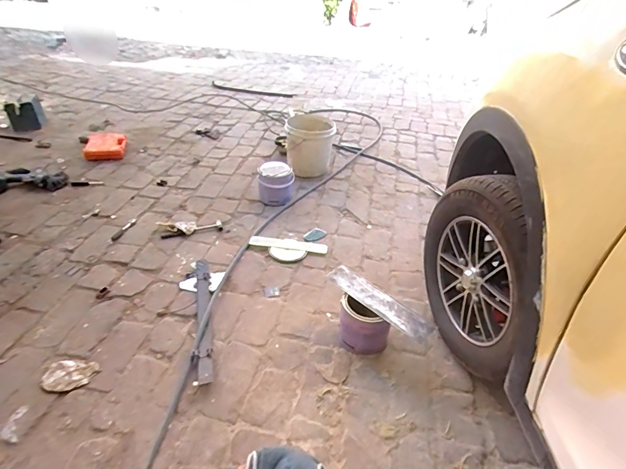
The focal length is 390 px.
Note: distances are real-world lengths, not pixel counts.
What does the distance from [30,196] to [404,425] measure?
1.876 meters

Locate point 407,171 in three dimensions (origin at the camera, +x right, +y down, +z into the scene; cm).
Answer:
(52.1, -34.9, 216.8)

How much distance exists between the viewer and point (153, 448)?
92.3 cm

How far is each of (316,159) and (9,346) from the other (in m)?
1.446

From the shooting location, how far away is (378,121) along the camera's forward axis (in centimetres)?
276.2

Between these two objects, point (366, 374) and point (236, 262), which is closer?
point (366, 374)

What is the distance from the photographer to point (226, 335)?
3.954 feet

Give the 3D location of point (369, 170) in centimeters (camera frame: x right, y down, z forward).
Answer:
(31.2, -35.4, 216.5)

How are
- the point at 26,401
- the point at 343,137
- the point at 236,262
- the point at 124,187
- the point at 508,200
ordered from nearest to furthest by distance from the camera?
the point at 508,200
the point at 26,401
the point at 236,262
the point at 124,187
the point at 343,137

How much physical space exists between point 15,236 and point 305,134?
1307mm

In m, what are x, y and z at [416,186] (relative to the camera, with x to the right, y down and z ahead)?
(0.532, -0.250, 2.028)

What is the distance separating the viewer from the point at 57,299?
1.321m

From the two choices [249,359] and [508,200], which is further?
[249,359]

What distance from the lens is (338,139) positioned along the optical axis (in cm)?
247.7

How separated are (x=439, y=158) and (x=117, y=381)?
2.000 m

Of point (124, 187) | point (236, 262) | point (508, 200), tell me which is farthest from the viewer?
point (124, 187)

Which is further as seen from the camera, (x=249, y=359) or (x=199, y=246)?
(x=199, y=246)

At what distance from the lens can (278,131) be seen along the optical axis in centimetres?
251.9

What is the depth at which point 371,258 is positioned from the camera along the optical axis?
1566 millimetres

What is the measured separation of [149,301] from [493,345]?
1.050 meters

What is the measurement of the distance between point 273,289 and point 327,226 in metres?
0.461

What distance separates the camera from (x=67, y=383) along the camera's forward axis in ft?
3.425

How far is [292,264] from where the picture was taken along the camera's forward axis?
59.90 inches
